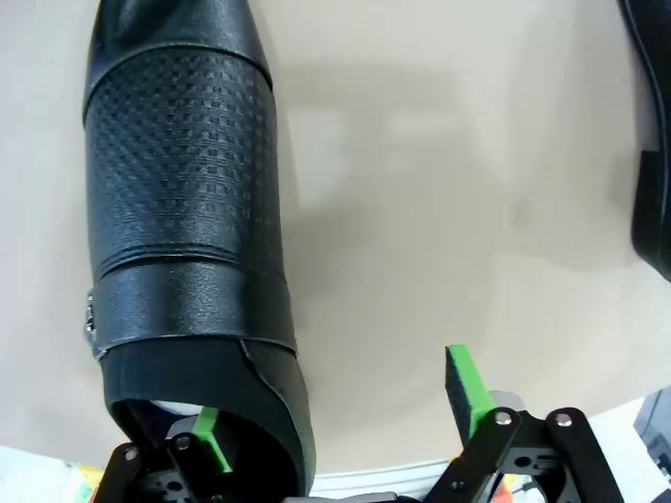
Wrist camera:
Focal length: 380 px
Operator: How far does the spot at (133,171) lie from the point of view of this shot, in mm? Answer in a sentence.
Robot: The depth of the spot at (133,171) is 107 mm.
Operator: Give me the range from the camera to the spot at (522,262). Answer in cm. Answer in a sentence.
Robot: Looking through the camera, the spot at (522,262) is about 19 cm away.
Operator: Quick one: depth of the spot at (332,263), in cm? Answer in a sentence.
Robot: Seen from the camera, the spot at (332,263) lies at a depth of 19 cm.
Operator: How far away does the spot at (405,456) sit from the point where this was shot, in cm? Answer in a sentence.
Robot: Along the camera's viewing axis, the spot at (405,456) is 24 cm out.
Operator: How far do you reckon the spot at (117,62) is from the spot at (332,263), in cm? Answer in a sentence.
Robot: Measured in 3D, the distance from the spot at (117,62) to the spot at (332,263) is 13 cm.
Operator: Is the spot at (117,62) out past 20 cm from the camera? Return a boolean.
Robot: false
